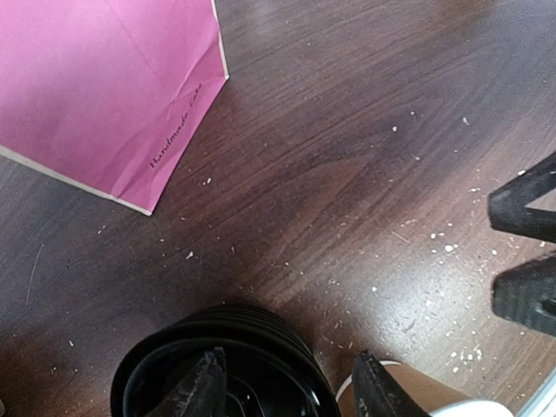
(1) Please estimate how far pixel (438, 158) lies from pixel (234, 214).
[A] 1.5 inches
[B] 2.4 inches
[C] 3.7 inches
[D] 5.7 inches
Solution: [D]
(2) Answer this for the image: pixel (438, 158) closer to the camera than pixel (162, 38)?
[A] Yes
[B] No
Solution: [B]
(3) Estimate depth: pixel (260, 62).
[A] 1.0 inches
[B] 1.9 inches
[C] 3.8 inches
[D] 7.5 inches
Solution: [D]
(4) Please compute the straight-line distance between pixel (162, 38) and pixel (121, 344).
[A] 0.7 inches
[B] 3.3 inches
[C] 1.5 inches
[D] 7.2 inches
Solution: [D]
(5) From the camera, how far is pixel (206, 162)?
[A] 3.6 inches
[B] 7.1 inches
[C] 1.8 inches
Solution: [B]
(6) How far away does pixel (234, 214) sit from the point where this was shot?
[A] 7.0 inches
[B] 1.6 inches
[C] 3.3 inches
Solution: [A]
(7) Find the distance between pixel (206, 162) and pixel (170, 262).
[A] 2.7 inches
[B] 10.0 inches
[C] 5.2 inches
[D] 19.2 inches
Solution: [A]
(8) Can you tell how far pixel (170, 262) is from the camera?
[A] 31.0 inches
[B] 14.5 inches
[C] 6.8 inches
[D] 66.4 inches
Solution: [C]
